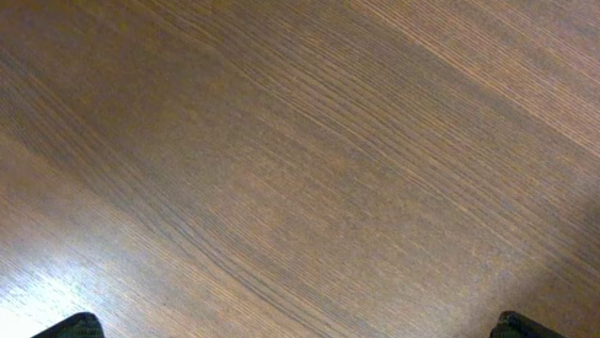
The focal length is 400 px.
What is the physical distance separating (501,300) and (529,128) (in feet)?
0.499

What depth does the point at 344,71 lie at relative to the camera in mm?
364

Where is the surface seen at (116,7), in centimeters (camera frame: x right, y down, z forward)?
(-17.6, -15.4, 39.1)

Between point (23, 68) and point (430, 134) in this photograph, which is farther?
point (23, 68)

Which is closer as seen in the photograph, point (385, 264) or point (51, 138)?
point (385, 264)

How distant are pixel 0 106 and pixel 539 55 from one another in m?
0.508

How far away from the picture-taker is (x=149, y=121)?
0.382 m

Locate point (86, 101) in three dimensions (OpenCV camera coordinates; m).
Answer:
(-0.206, -0.065, 0.390)

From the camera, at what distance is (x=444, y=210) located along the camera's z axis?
0.349 meters

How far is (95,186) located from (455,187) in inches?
13.24

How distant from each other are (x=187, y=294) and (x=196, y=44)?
234 millimetres

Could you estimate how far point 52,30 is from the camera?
0.397 m

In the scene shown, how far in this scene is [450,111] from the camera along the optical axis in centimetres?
35.2

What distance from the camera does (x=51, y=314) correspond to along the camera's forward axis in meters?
0.385

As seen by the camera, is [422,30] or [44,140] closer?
[422,30]

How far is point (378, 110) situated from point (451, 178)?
0.292 ft

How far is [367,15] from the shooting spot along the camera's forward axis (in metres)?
0.364

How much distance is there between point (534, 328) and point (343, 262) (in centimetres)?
28.3

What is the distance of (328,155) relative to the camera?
1.189ft

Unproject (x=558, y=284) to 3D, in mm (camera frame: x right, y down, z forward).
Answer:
(225, 100, 336)

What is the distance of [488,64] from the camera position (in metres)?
0.351
